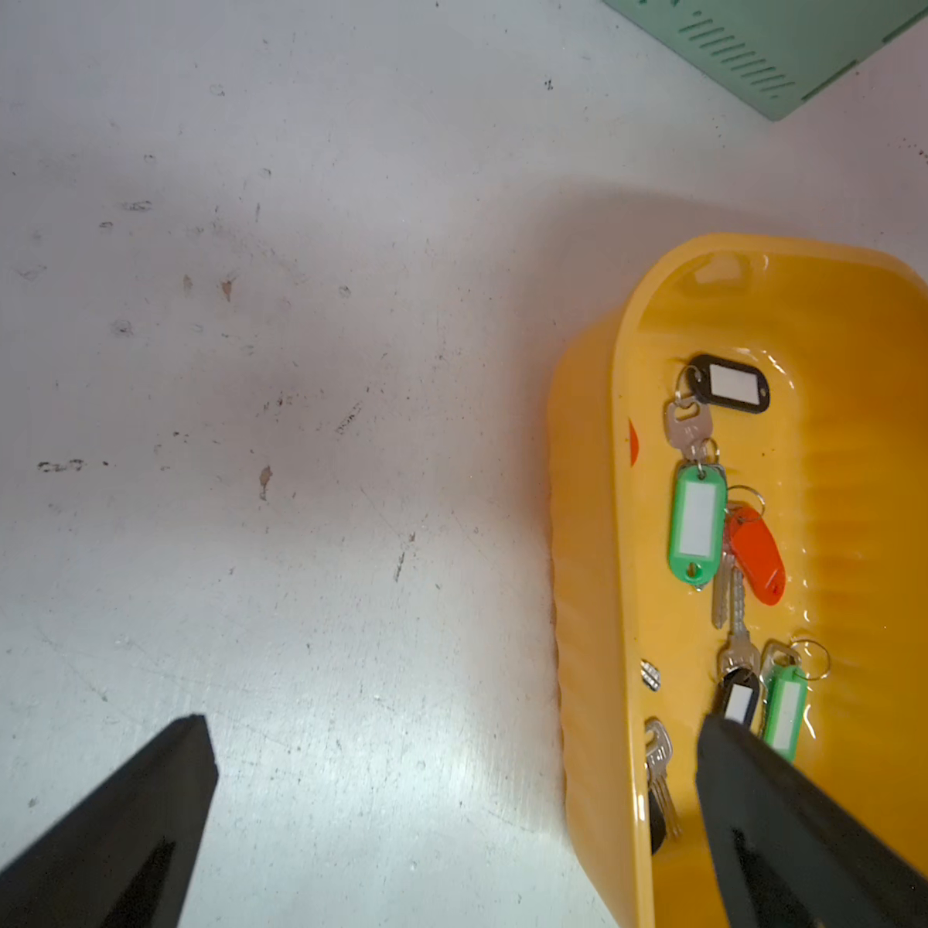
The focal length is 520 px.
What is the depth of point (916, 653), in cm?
21.7
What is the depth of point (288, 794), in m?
0.178
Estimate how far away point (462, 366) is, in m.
0.203
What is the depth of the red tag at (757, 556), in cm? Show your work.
Real size ≈ 4.7 cm
Opposite edges: (736, 508), (777, 602)
Apparent size = √((777 - 736)² + (602 - 508)²) = 103 px
Distance from the camera = focal length × real size / apparent size = 520 × 4.7 / 103 = 23.7 cm
